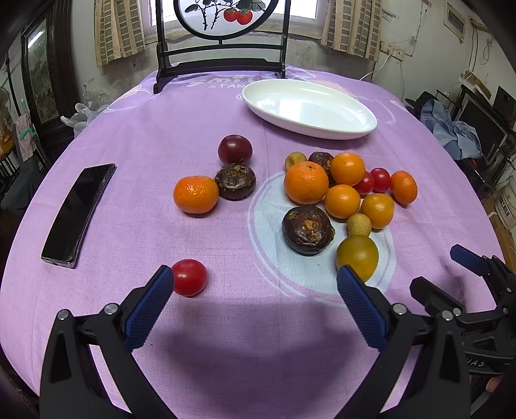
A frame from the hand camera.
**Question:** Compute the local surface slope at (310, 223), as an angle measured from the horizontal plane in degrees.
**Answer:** 7

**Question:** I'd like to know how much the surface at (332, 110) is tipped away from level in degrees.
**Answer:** 4

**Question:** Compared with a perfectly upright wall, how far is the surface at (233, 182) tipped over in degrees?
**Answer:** 76

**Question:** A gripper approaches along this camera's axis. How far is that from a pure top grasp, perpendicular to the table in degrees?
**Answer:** 37

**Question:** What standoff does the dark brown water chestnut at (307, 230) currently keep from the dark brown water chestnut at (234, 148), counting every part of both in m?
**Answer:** 0.08

